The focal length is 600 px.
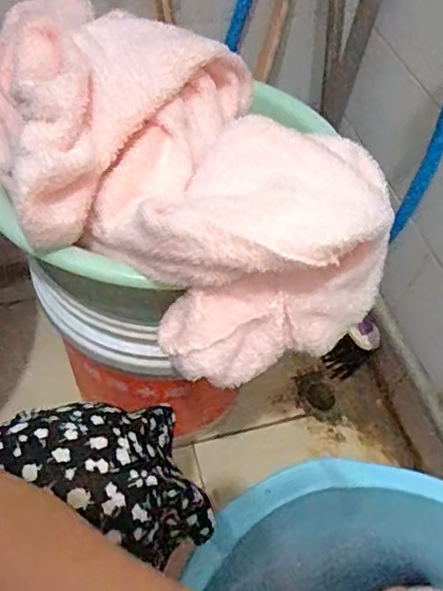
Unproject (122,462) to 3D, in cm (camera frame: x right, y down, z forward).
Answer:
(-6.2, 10.4, 38.4)

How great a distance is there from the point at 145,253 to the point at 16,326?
2.187 feet

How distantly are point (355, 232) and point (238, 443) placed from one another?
60.3 cm

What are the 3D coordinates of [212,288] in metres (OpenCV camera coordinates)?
(-0.007, -0.006, 0.424)

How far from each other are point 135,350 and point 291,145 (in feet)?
0.946

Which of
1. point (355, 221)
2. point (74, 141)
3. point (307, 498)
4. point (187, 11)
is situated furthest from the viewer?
point (187, 11)

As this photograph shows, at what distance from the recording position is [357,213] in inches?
15.17

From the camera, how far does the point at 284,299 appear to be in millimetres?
429

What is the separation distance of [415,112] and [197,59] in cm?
38.4

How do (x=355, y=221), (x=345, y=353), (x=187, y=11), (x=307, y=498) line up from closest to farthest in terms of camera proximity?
(x=355, y=221) → (x=307, y=498) → (x=187, y=11) → (x=345, y=353)

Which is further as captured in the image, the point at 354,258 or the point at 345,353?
the point at 345,353

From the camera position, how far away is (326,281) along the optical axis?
0.436 m

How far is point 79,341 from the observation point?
2.042 ft

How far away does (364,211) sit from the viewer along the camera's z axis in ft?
1.288

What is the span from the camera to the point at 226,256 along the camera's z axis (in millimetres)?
377

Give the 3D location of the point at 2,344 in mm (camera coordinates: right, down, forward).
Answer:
(-372, 80, 1013)

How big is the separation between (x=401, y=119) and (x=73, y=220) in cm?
50.3

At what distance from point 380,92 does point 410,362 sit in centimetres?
35.3

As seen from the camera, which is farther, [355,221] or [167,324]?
[167,324]

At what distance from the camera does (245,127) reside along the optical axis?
0.442 m

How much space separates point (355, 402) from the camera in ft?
3.146

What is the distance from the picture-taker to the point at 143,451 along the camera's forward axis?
40.8 centimetres
